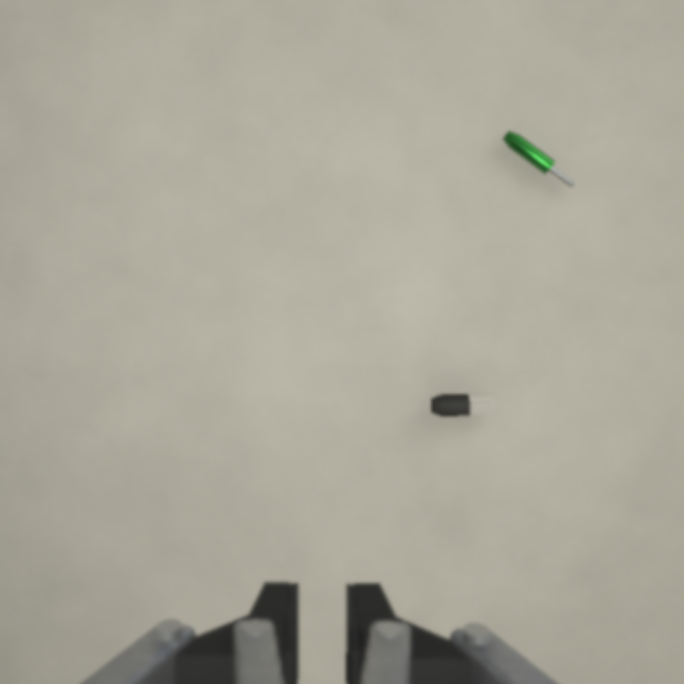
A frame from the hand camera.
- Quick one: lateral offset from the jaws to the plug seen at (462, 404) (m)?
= 0.087 to the right
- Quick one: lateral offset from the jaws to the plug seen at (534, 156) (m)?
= 0.129 to the right
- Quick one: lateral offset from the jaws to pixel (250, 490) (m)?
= 0.048 to the left
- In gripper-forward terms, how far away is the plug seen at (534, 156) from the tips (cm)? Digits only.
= 27.2
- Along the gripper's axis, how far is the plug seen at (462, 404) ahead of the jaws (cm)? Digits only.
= 27.4
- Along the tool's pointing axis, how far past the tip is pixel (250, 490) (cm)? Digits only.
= 29.2
